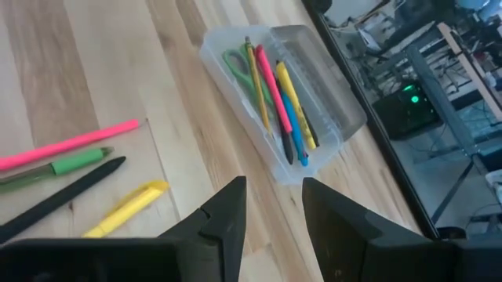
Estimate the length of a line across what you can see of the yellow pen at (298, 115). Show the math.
Real span ≈ 13.9 cm
Edge pixels: (277, 61), (311, 148)
Span in pixels = √((311 - 277)² + (148 - 61)²) = 93 px
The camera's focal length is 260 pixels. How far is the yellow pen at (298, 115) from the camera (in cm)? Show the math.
Distance = focal length × real span / span in pixels = 260 × 13.9 / 93 = 38.9 cm
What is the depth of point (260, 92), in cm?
34.0
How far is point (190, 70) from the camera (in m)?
0.310
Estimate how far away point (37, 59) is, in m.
0.214
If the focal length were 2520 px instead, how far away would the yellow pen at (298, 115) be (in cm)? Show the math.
Distance = focal length × real span / span in pixels = 2520 × 13.9 / 93 = 376.6 cm
